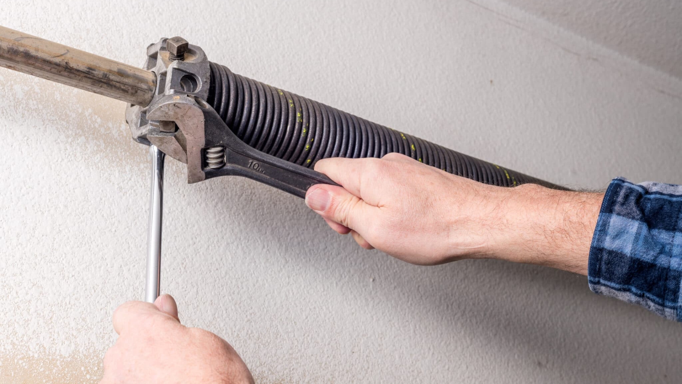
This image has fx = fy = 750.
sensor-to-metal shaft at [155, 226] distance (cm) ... 65.8
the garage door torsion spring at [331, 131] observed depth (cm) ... 72.8
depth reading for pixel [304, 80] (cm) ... 86.7
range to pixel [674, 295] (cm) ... 62.6
